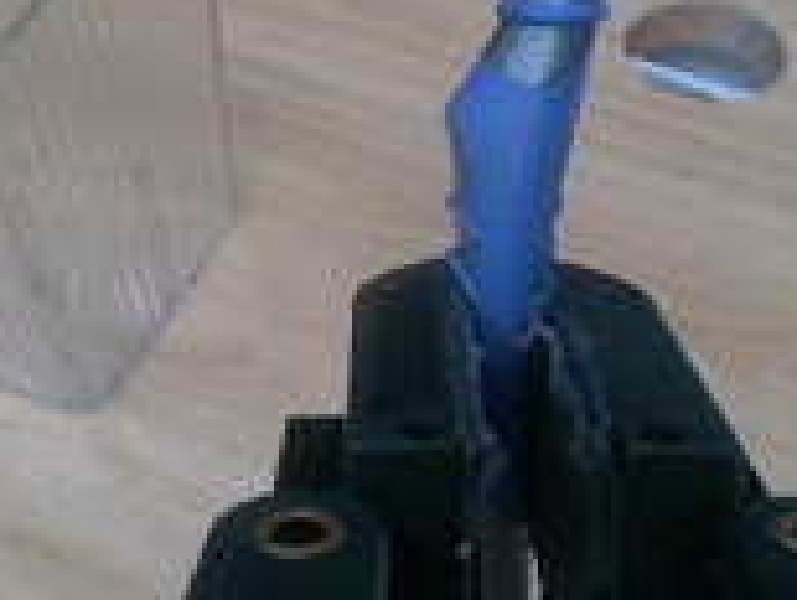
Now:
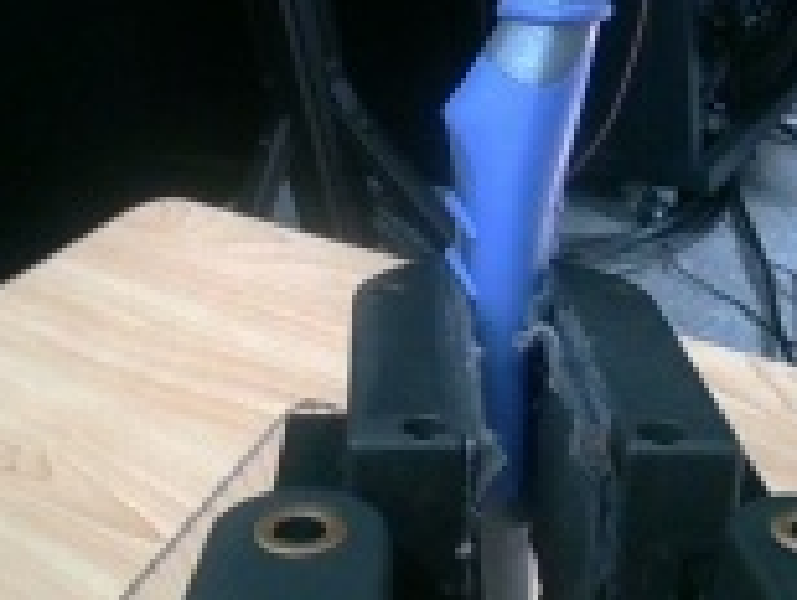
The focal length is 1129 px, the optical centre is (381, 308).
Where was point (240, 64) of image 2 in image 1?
out of view
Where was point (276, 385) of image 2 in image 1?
out of view
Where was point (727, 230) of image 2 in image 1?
out of view
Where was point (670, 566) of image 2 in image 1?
on the gripper
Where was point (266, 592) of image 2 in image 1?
on the gripper
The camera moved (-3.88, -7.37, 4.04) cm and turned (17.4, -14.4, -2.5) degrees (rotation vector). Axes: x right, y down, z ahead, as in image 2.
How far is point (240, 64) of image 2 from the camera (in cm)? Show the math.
Match in image 1: out of view, so can't triangulate
Estimated depth ≈ 149.2 cm
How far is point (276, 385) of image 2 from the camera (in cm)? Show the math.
Match in image 1: out of view, so can't triangulate
Estimated depth ≈ 48.4 cm
